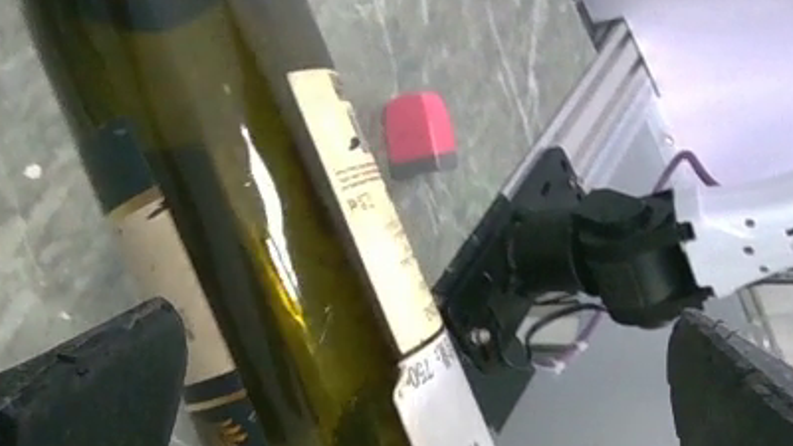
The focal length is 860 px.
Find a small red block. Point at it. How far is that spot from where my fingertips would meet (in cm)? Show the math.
Where the fingertips would meet: at (424, 316), depth ~ 14.9 cm
Small red block: at (419, 127), depth ~ 54.9 cm
Ahead = object depth - fingertip depth = 54.9 - 14.9 = 40.0 cm
Right of the fingertips ~ -2.0 cm
Down from the fingertips ~ -7.4 cm
Distance = sqrt(ahead**2 + right**2 + down**2) = sqrt(40.0**2 + (-2.0)**2 + (-7.4)**2) = 40.7 cm
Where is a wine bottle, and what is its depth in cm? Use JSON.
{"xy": [217, 191], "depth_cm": 20.8}
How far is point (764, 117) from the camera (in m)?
0.816
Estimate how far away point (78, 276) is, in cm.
40.4
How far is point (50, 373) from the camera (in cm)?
10.4
